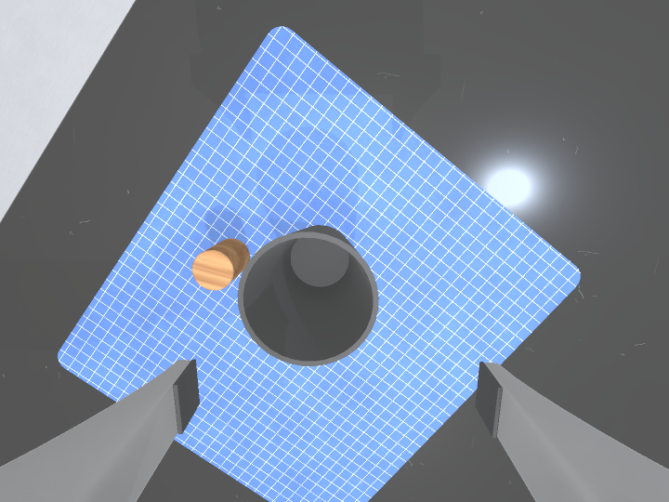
Q1. Need the left-right offset of the cylinder wrt the fingertips. Use a full sentence.
A1. To line the gripper up with the cylinder, it needs to move 7.9 cm to the left.

Q2. How far is the cup from the end of the gripper fingers? Use a full sentence.
A2. The cup is located 14.8 cm from the end effector's fingertips.

Q3. Is the spot at (x=216, y=484) found on the right side of the jaws from the camera's view? (yes/no)
A3. No

Q4. How far must the fingertips go to be at the spot at (x=392, y=494)? Use a full sentence.
A4. The gap between the jaw tips and the spot at (x=392, y=494) is about 28.2 cm.

Q5. Seen from my wrist camera, is the cylinder above or below my line, and how far? Use a full sentence.
A5. In end-effector coordinates, the vertical delta from the gripper's pointing axis to the cylinder is 0.7 cm up.

Q6. In the approach direction, what's the distance between the fingertips and the cylinder? Use a full sentence.
A6. The gripper's remaining advance to be level with the cylinder is 12.6 cm.

Q7. Left or right: where is the spot at (x=662, y=95) relative to the jaws? Use a full sentence.
A7. Relative to my fingers, the spot at (x=662, y=95) is on my right.

Q8. Before grasping, in my camera's picture, do I need to go up or down to point straight at the spot at (x=662, y=95)? Use a full sentence.
A8. To point straight at the spot at (x=662, y=95), the robot's hand shifts in its camera picture up.

